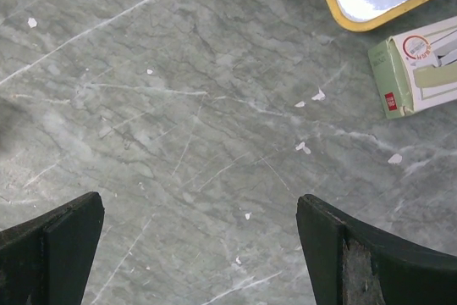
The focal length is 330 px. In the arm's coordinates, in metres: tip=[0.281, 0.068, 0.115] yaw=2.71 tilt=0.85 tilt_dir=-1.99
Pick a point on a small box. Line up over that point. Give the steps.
Small box: pixel (424, 66)
Going straight down, the gripper lands at: (209, 177)
Offset right in the image: about 0.142 m
Offset up in the image: about 0.076 m
Image right, in the arm's axes = (cos(yaw), sin(yaw)) = (cos(2.71), sin(2.71)) = (-0.908, 0.418)
Image up, in the arm's axes = (-sin(yaw), cos(yaw)) = (-0.418, -0.908)
Move = offset right * image right + offset up * image up = 0.142 * (-0.908, 0.418) + 0.076 * (-0.418, -0.908) = (-0.161, -0.010) m
New position = tip + move = (0.281, 0.068) + (-0.161, -0.010) = (0.120, 0.058) m
Distance to move = sqrt((-0.161)^2 + (-0.010)^2) = 0.161 m
Already lined up (within 0.02 m)? 0.161 >= 0.02, so no
